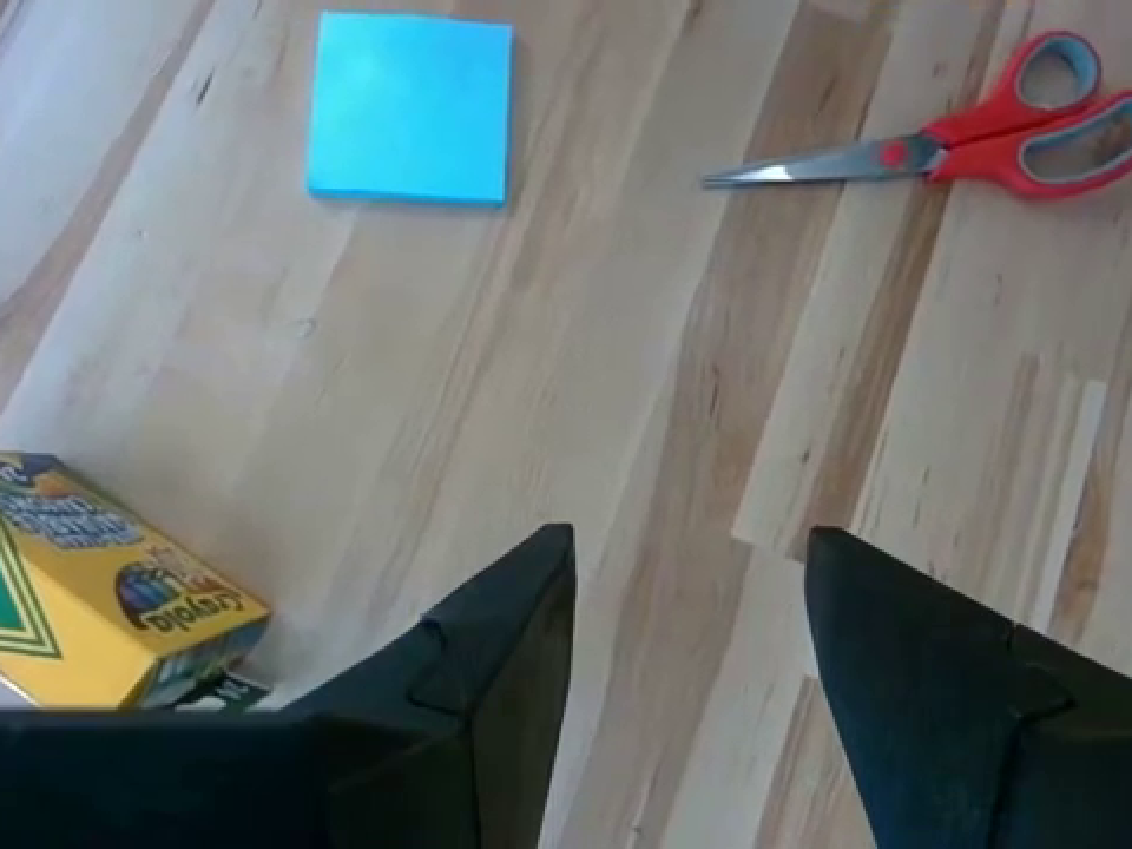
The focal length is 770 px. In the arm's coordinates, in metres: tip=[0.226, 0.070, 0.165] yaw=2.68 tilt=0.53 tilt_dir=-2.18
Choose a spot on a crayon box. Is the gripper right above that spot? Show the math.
Crayon box: at (53, 593)
Going straight down, the gripper lands at: (622, 567)
Error right in the picture ~ -0.157 m
Error up in the picture ~ -0.007 m
Picture right, in the arm's axes = (cos(yaw), sin(yaw)) = (cos(2.68), sin(2.68)) = (-0.895, 0.445)
Picture up, in the arm's axes = (-sin(yaw), cos(yaw)) = (-0.445, -0.895)
Move = error right * picture right + error up * picture up = -0.157 * (-0.895, 0.445) + (-0.007) * (-0.445, -0.895) = (0.144, -0.064) m
New position = tip + move = (0.226, 0.070) + (0.144, -0.064) = (0.370, 0.006) m
Distance to move = sqrt(0.144**2 + (-0.064)**2) = 0.158 m
Lined up (within 0.02 m)? 0.158 >= 0.02, so no
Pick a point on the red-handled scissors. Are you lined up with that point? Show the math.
Red-handled scissors: at (961, 147)
Going straight down, the gripper lands at: (622, 567)
Error right in the picture ~ 0.146 m
Error up in the picture ~ 0.175 m
Picture right, in the arm's axes = (cos(yaw), sin(yaw)) = (cos(2.68), sin(2.68)) = (-0.895, 0.445)
Picture up, in the arm's axes = (-sin(yaw), cos(yaw)) = (-0.445, -0.895)
Move = error right * picture right + error up * picture up = 0.146 * (-0.895, 0.445) + 0.175 * (-0.445, -0.895) = (-0.209, -0.092) m
New position = tip + move = (0.226, 0.070) + (-0.209, -0.092) = (0.017, -0.022) m
Distance to move = sqrt((-0.209)**2 + (-0.092)**2) = 0.228 m
Lined up (within 0.02 m)? 0.228 >= 0.02, so no
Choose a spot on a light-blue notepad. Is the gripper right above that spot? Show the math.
Light-blue notepad: at (411, 107)
Going straight down, the gripper lands at: (622, 567)
Error right in the picture ~ -0.085 m
Error up in the picture ~ 0.182 m
Picture right, in the arm's axes = (cos(yaw), sin(yaw)) = (cos(2.68), sin(2.68)) = (-0.895, 0.445)
Picture up, in the arm's axes = (-sin(yaw), cos(yaw)) = (-0.445, -0.895)
Move = error right * picture right + error up * picture up = -0.085 * (-0.895, 0.445) + 0.182 * (-0.445, -0.895) = (-0.005, -0.201) m
New position = tip + move = (0.226, 0.070) + (-0.005, -0.201) = (0.221, -0.131) m
Distance to move = sqrt((-0.005)**2 + (-0.201)**2) = 0.201 m
Lined up (within 0.02 m)? 0.201 >= 0.02, so no
